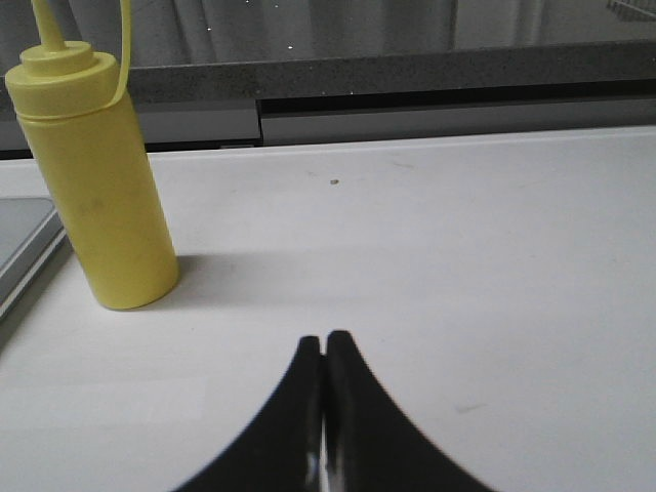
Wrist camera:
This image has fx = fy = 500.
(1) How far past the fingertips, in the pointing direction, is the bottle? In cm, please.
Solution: About 18.0 cm along the axis.
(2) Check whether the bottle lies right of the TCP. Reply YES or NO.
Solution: NO
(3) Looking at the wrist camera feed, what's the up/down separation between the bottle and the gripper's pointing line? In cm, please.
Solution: I'd say 3.1 cm up.
